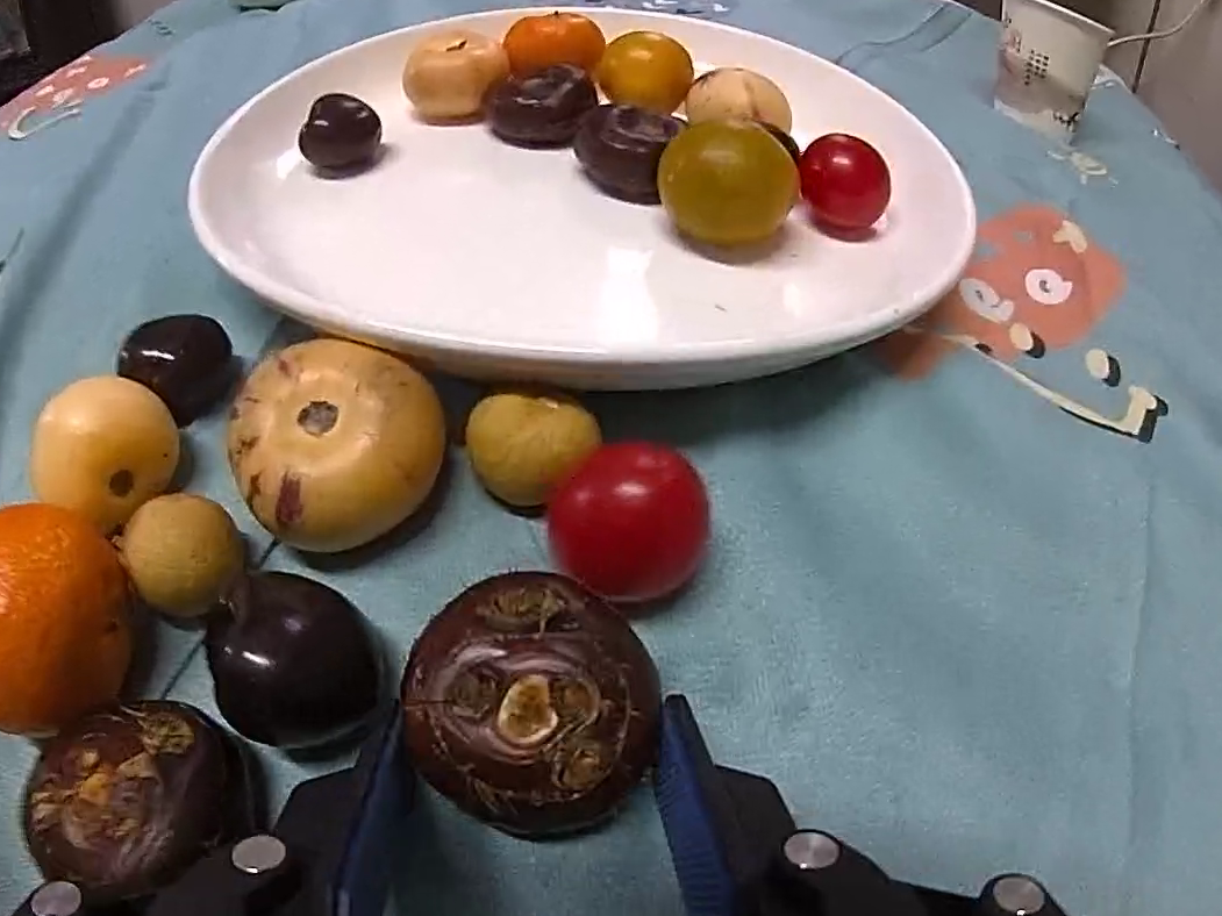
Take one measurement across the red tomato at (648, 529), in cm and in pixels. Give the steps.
True size ≈ 3.0 cm
Edge pixels: (559, 481), (704, 559)
Apparent size = √((704 - 559)² + (559 - 481)²) = 165 px
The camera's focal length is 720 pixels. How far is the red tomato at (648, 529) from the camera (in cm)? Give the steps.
Depth = focal length · true size / apparent size = 720 · 3.0 / 165 = 13.1 cm
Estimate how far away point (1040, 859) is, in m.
0.102
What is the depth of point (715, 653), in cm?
13.3
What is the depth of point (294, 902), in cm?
7.1
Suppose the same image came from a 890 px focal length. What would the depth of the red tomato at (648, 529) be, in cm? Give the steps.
Depth = focal length · true size / apparent size = 890 · 3.0 / 165 = 16.2 cm
